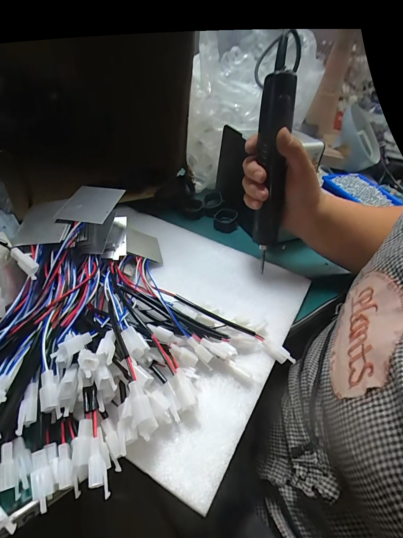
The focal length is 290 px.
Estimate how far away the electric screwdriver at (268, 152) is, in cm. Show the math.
Edge pixels: (288, 29), (262, 273)
Real span across the view ≈ 29.7 cm
Apparent span = √((288 − 262)² + (273 − 29)²) = 245 px
Depth = focal length × real span / apparent span = 290 × 29.7 / 245 = 35.2 cm
